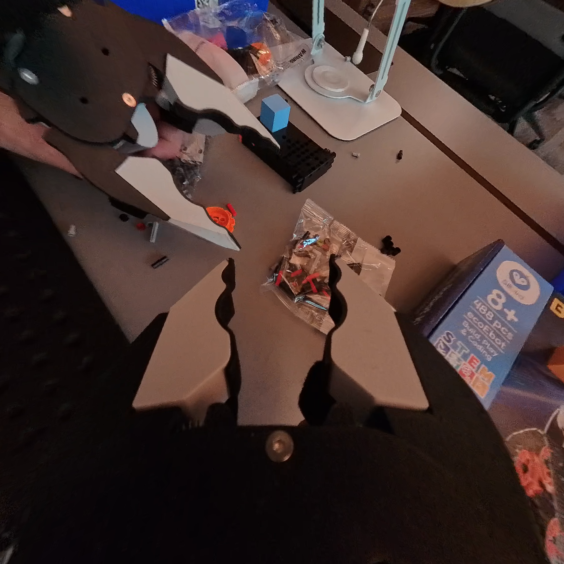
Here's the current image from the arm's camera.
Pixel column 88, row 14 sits 4.9 inches from the camera.
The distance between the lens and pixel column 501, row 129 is 17.3 inches.
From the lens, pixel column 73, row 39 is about 4.9 inches away.
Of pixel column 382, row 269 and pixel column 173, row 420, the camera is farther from pixel column 382, row 269.
